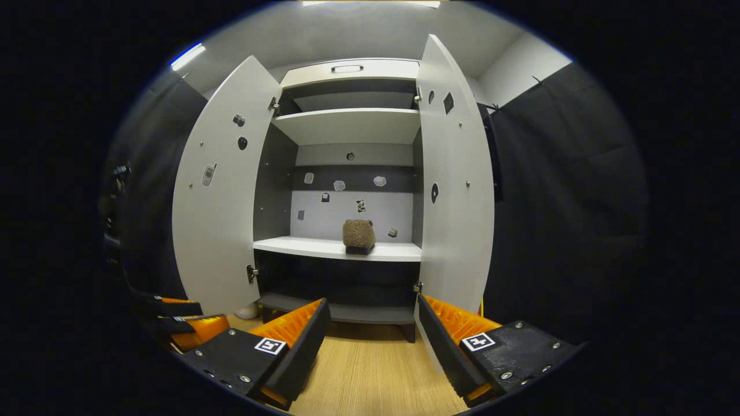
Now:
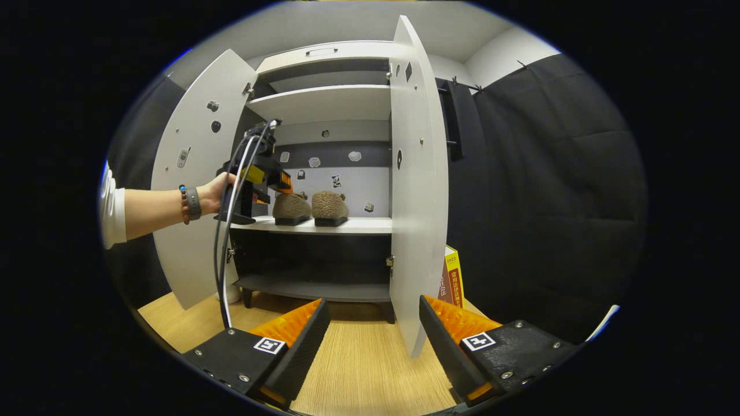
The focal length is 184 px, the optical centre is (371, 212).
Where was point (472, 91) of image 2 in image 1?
[489, 111]
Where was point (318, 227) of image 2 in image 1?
[348, 255]
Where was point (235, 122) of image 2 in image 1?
[261, 140]
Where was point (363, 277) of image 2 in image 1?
[387, 301]
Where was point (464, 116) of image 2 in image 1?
hidden
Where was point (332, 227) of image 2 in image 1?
[363, 255]
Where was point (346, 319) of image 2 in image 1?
[368, 339]
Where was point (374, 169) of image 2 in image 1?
[398, 195]
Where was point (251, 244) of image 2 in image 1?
[273, 264]
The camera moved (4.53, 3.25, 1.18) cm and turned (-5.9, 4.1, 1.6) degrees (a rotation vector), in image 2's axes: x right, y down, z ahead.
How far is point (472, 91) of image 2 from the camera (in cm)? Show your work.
Match in image 1: (489, 111)
Lens distortion: too large to triangulate
Depth ≈ 86.1 cm
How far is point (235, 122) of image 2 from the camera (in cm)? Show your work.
Match in image 1: (261, 140)
Lens distortion: too large to triangulate
Depth ≈ 38.2 cm
